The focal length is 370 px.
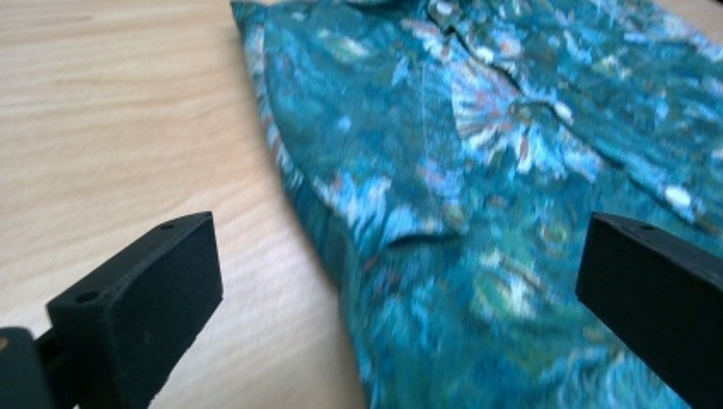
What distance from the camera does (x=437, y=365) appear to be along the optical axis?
0.127 m

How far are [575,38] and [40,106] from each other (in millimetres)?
363

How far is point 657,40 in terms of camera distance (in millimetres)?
328

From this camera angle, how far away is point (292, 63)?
192mm

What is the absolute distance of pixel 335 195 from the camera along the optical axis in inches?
5.54

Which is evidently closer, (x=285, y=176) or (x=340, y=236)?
(x=340, y=236)

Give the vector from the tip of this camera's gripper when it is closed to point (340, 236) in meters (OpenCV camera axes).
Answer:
(-0.017, 0.004, 0.020)

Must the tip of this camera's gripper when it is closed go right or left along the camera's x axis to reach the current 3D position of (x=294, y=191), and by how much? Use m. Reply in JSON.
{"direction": "left", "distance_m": 0.037}

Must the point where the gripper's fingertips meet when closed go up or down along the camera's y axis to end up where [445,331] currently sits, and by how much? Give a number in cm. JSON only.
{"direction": "down", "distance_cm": 4.0}

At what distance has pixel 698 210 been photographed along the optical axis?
19.9 cm

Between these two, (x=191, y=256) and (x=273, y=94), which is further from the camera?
(x=273, y=94)

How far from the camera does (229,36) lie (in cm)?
23.1

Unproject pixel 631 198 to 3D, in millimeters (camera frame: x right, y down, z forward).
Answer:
(146, -4, 199)

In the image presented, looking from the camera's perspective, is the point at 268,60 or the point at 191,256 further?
the point at 268,60

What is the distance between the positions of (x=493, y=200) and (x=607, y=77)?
18.0 cm

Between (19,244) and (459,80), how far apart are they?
0.778 feet

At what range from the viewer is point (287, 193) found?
15.5 cm

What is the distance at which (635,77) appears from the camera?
0.927ft

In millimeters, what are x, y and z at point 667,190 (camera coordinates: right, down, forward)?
(172, -9, 206)

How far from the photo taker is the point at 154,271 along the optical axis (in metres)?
0.063

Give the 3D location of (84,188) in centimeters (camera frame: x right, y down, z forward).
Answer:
(-11.3, -0.7, 15.0)

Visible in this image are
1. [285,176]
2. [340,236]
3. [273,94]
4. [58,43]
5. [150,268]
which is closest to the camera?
[150,268]

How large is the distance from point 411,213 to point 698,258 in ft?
0.303

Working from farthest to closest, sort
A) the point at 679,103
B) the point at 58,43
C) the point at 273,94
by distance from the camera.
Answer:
1. the point at 679,103
2. the point at 58,43
3. the point at 273,94

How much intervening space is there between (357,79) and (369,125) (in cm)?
4.2

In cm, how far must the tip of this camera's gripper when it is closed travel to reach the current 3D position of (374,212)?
2.7

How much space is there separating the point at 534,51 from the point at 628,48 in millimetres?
96
